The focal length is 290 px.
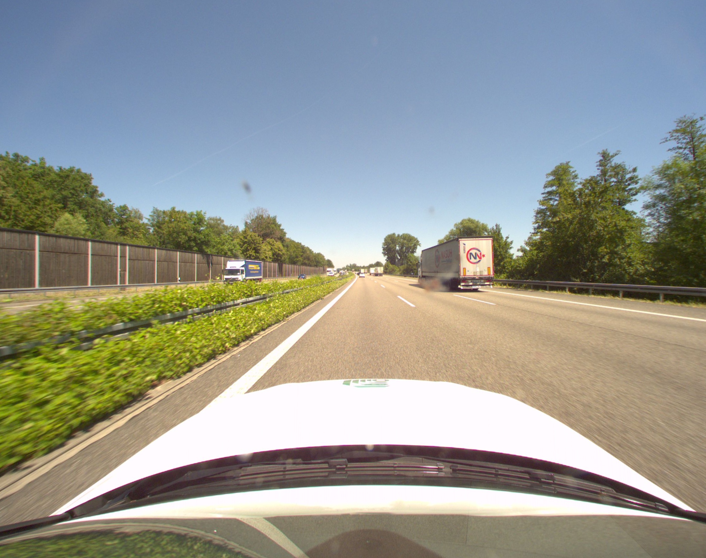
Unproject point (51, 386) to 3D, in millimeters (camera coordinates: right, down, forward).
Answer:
(-3064, 1075, 3043)

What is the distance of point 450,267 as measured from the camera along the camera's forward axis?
22889mm

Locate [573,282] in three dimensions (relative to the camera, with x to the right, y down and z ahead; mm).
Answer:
(14024, 248, 17729)

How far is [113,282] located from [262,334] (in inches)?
1178

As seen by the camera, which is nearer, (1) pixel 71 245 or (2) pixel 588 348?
(2) pixel 588 348

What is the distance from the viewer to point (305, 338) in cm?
682

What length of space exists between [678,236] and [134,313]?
24.6 metres

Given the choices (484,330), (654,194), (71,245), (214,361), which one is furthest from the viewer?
(71,245)

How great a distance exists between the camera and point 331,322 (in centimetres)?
912

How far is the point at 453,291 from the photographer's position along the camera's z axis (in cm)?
2175

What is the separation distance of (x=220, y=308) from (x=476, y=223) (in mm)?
74074

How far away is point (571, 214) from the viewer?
19.1 metres

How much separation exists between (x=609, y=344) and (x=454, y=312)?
525 centimetres

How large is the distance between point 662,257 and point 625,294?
9.21 feet

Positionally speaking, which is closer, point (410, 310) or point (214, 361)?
point (214, 361)

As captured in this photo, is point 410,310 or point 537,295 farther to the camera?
point 537,295

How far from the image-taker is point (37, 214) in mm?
32927

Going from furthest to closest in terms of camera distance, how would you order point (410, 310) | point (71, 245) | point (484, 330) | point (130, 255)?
point (130, 255) > point (71, 245) > point (410, 310) > point (484, 330)

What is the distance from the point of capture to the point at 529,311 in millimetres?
10399

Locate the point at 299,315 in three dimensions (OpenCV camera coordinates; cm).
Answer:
(-196, 132, 1062)

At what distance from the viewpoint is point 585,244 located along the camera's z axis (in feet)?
65.6

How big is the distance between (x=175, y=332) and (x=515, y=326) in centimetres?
793

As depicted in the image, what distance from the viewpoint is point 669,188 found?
14.3 metres
